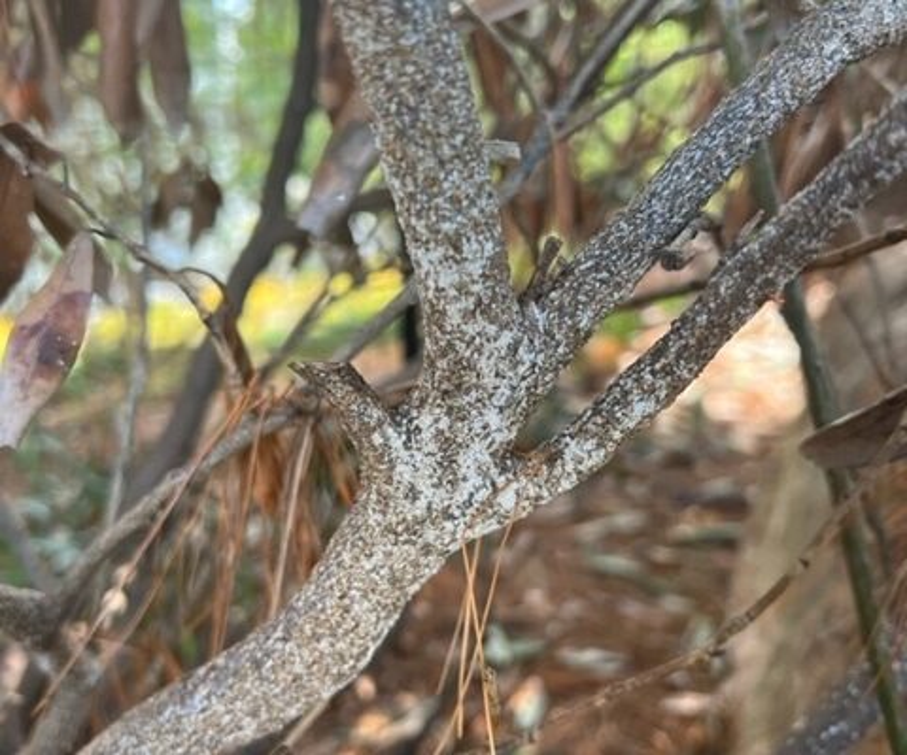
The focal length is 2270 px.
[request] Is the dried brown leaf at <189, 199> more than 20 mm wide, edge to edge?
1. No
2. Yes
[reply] 2
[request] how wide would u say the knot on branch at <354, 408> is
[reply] 11 mm
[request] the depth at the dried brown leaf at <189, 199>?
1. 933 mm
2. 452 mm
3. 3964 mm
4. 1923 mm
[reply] 1
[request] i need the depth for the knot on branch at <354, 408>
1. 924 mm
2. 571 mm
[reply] 2
